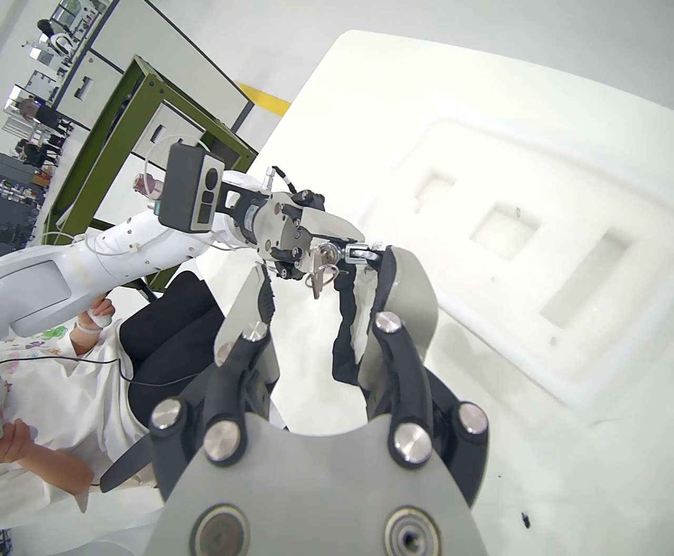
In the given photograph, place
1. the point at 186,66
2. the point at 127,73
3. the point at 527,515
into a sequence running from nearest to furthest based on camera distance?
the point at 527,515, the point at 127,73, the point at 186,66

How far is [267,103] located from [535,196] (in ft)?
6.195

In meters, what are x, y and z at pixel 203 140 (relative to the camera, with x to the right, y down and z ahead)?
(-0.509, -0.547, 1.032)

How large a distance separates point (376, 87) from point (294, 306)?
396 millimetres

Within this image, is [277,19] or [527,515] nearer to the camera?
[527,515]

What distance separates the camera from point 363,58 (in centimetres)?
43.9

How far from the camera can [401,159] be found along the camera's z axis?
325 millimetres

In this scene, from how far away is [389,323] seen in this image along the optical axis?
84 mm

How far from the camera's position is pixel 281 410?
39.3 centimetres

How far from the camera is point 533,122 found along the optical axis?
27.3 centimetres

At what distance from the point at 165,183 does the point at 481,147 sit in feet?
1.096

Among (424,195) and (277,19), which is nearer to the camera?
(424,195)

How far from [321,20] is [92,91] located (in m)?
1.441

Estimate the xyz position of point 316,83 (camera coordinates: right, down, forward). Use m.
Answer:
(-0.017, -0.376, 0.489)

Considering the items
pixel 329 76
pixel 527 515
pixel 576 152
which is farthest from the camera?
pixel 329 76

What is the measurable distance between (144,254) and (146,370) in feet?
1.543

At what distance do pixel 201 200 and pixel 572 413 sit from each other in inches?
15.34

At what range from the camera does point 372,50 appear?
0.431 metres

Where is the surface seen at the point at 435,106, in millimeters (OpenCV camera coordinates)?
(160, -238, 346)

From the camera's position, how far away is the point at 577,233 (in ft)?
0.707

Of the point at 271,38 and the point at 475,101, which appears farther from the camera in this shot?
the point at 271,38

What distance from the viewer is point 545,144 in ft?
0.835

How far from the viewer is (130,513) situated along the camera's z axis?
1.475 m
